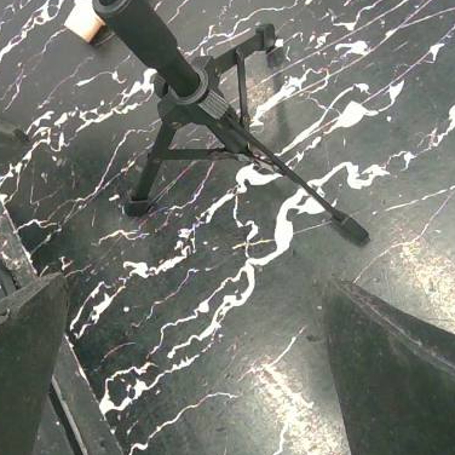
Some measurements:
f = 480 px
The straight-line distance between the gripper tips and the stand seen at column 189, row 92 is 12.1 centimeters.
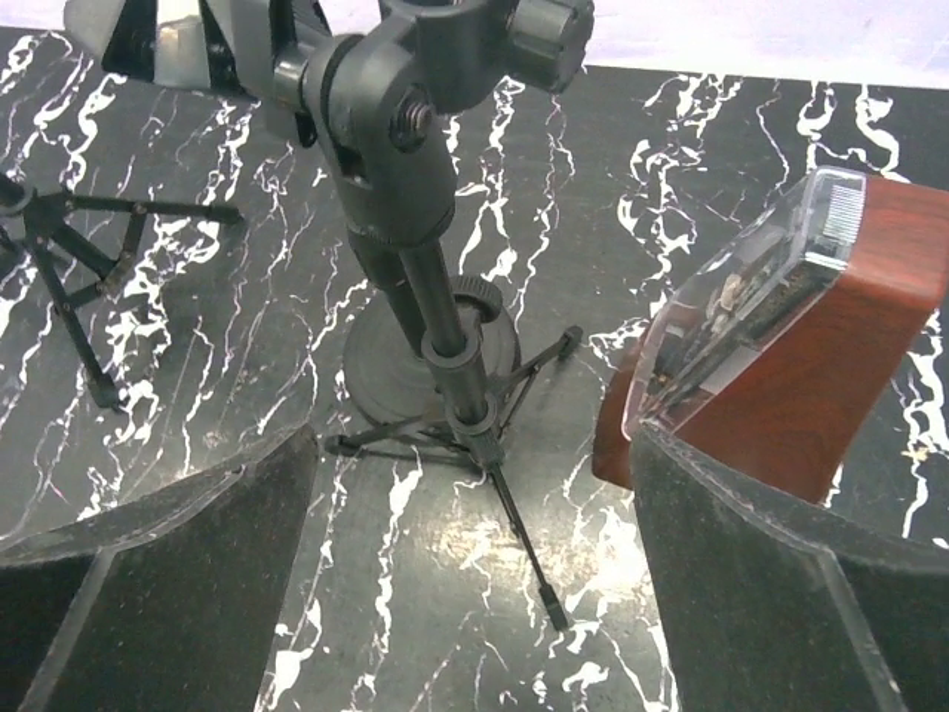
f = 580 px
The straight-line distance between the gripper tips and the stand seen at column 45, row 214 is 32.1 centimeters.
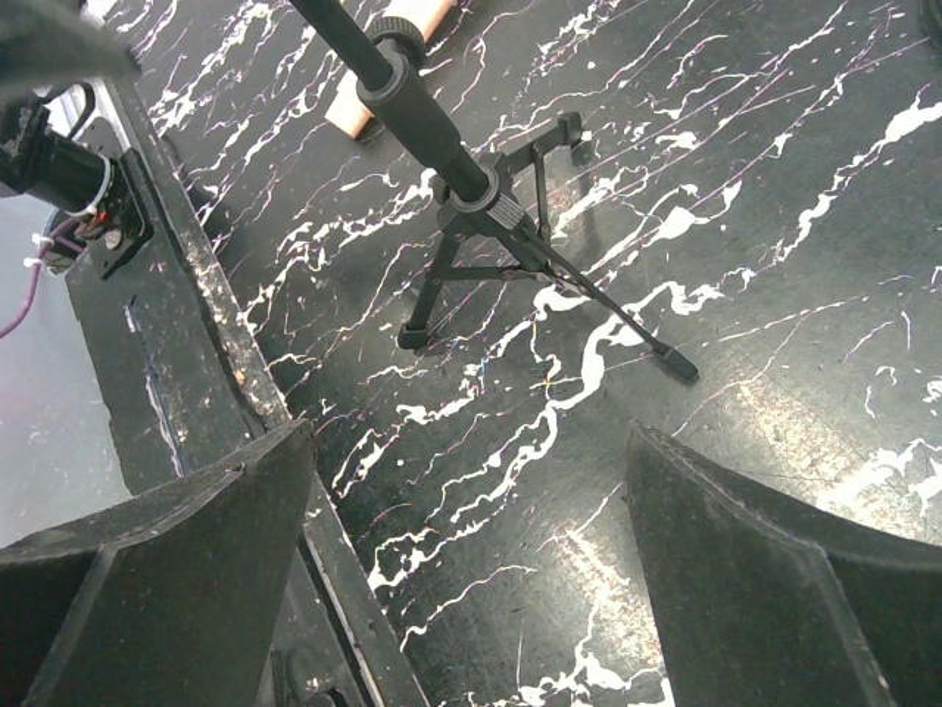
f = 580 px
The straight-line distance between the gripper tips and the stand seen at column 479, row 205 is 11.8 centimeters.
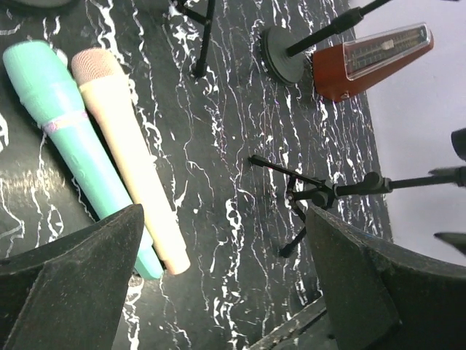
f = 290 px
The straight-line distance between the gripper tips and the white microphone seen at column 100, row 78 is 18.4 centimeters.
